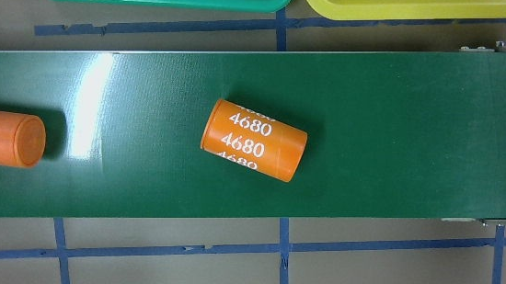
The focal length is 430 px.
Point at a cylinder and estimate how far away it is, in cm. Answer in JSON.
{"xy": [240, 135], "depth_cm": 35.0}
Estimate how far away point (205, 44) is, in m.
0.433
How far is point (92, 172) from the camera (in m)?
0.384
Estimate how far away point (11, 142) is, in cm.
35.1
